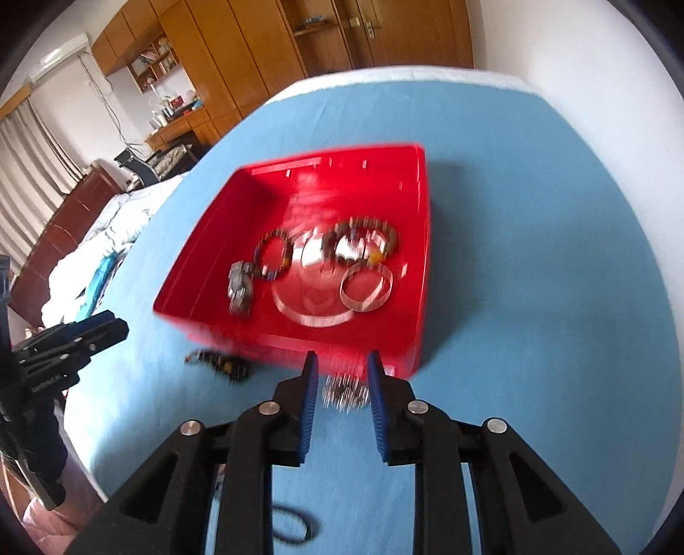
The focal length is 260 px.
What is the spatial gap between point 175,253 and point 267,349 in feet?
0.982

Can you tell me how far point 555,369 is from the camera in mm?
153

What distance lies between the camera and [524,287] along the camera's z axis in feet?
0.645

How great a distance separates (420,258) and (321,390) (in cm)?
14.7

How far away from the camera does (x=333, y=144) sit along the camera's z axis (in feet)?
1.320

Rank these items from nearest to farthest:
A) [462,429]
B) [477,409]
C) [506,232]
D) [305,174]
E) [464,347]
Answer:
[462,429] < [477,409] < [464,347] < [506,232] < [305,174]

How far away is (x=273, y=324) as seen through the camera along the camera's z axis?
0.240 meters

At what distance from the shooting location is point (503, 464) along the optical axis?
0.048 metres

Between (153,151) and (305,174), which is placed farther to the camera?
(153,151)

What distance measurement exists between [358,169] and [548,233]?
0.743 feet

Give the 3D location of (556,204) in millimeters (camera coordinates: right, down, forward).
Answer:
(267, -109, 235)

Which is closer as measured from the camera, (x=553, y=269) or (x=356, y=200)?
(x=553, y=269)

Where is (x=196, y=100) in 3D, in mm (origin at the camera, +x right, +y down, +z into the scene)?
(-1558, -2041, 1928)

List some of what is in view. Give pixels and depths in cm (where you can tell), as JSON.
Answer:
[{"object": "silver watch", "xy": [240, 290], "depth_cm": 24.9}, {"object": "dark bead bracelet", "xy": [220, 363]}, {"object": "red tray", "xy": [205, 239], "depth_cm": 27.0}, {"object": "black hair tie", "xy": [291, 527]}, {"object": "bangle", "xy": [367, 287]}]

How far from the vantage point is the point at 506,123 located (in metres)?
0.359

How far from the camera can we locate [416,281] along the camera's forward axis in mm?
227

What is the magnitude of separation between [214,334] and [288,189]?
8.68 inches

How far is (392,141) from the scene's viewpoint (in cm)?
36.8
